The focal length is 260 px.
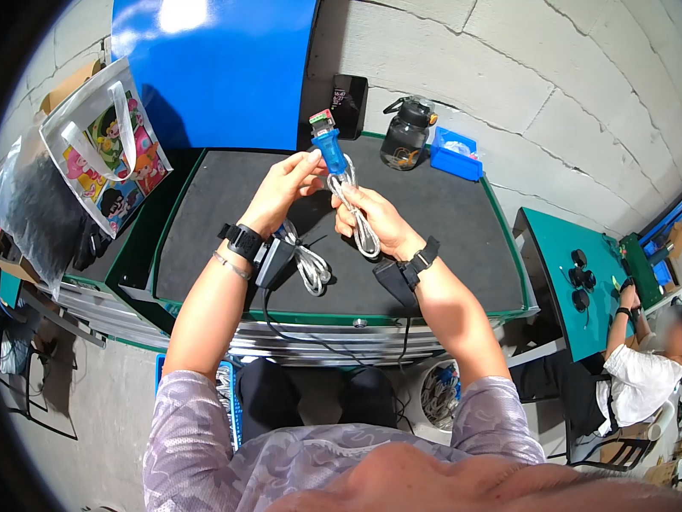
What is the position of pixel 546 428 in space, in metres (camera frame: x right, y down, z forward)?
(1.234, 1.106, 0.989)

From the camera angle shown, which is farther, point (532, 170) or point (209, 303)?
point (532, 170)

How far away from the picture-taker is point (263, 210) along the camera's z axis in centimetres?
32.2

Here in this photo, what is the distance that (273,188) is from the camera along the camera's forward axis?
1.064 feet

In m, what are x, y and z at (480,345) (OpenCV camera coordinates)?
(0.195, 0.128, 0.318)

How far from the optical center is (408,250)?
0.360 meters

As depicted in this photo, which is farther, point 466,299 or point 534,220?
point 534,220

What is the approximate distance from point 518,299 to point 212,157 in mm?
717

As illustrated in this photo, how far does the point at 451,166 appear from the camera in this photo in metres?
0.559

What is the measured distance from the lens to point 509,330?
141.2 centimetres

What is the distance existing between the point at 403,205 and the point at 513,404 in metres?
0.427

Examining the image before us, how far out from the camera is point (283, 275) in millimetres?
369

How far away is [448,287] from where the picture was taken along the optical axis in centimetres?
34.5

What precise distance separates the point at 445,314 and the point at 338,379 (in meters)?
0.766

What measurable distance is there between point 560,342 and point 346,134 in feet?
3.035

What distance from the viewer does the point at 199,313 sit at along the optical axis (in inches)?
10.87

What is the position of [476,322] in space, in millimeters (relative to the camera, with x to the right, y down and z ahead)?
(191, 96, 328)

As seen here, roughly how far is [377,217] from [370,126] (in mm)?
382

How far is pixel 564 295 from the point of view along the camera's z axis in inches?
24.35

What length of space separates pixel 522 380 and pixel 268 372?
133.0 cm

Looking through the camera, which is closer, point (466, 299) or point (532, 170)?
point (466, 299)

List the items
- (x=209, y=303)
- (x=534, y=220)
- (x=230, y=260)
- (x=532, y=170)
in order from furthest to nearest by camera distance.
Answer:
(x=534, y=220) > (x=532, y=170) > (x=230, y=260) > (x=209, y=303)

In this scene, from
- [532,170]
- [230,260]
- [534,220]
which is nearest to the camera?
[230,260]
